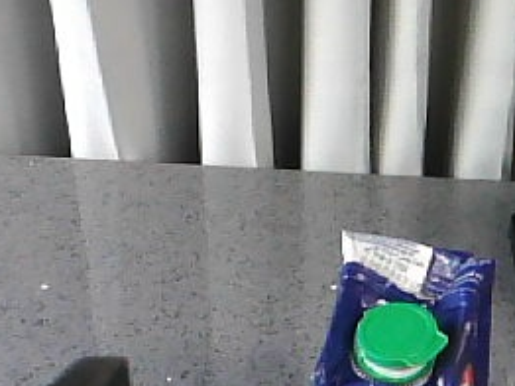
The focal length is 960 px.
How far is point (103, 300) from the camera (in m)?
0.649
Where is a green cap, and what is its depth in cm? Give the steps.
Location: (400, 341)
Endpoints: (356, 329), (435, 354)
Size in pixels = √((435 − 356)² + (354 − 329)²) = 83 px
Real size ≈ 3.2 cm
Depth = focal length × real size / size in pixels = 960 × 3.2 / 83 = 37.0 cm
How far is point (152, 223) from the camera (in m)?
0.724
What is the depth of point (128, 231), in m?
0.713
